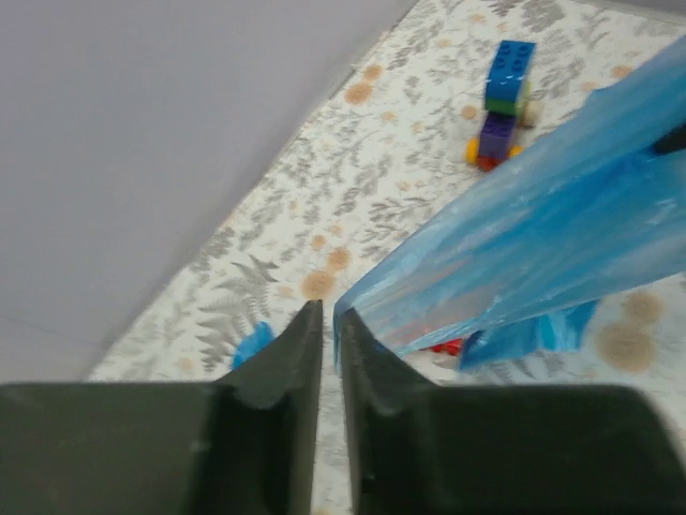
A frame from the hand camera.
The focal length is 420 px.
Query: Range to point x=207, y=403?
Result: Around 4.1 centimetres.
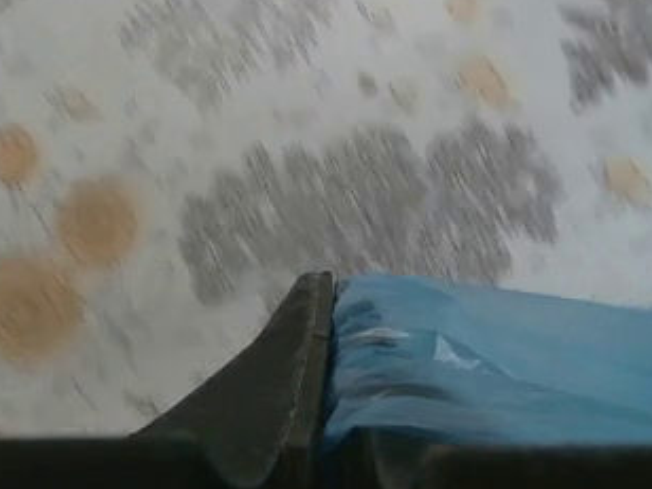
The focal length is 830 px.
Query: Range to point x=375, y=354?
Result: Around 10.4 centimetres.
